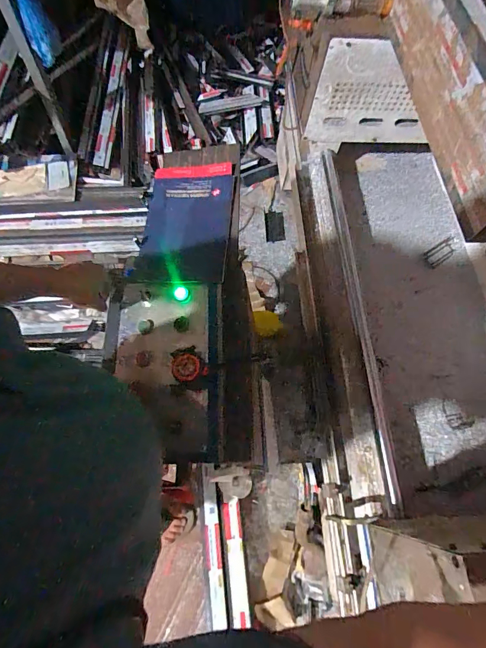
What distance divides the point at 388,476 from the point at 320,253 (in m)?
0.684

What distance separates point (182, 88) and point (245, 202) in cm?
85.1

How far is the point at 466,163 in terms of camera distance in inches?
27.42

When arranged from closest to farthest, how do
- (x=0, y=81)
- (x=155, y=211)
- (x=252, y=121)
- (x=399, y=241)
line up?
(x=155, y=211), (x=399, y=241), (x=0, y=81), (x=252, y=121)

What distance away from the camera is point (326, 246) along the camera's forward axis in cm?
125.9

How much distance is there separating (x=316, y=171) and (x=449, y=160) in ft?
2.069

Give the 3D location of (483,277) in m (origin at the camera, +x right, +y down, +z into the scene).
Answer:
(0.793, -0.160, 1.270)

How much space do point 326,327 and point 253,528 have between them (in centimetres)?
77.3

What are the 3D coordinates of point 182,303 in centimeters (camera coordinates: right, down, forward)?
(-13.4, -4.7, 83.2)

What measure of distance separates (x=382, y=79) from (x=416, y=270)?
2.106 feet

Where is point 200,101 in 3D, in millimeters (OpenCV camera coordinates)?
(-245, -1289, 2061)

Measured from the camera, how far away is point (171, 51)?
2.314 m

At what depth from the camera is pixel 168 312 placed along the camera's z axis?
82.7 centimetres

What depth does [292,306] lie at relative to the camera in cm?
172.3

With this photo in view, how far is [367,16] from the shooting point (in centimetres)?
94.9

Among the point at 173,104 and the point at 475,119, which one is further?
the point at 173,104

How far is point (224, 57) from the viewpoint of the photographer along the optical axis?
2.323m

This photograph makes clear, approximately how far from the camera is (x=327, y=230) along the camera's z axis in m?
1.257

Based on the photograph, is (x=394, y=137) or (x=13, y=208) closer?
(x=394, y=137)

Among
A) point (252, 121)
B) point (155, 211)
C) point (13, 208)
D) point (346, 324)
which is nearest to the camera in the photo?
point (155, 211)

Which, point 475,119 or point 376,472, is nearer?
point 475,119

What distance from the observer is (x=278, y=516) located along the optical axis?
145.0 centimetres

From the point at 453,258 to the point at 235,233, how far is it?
35.57 inches
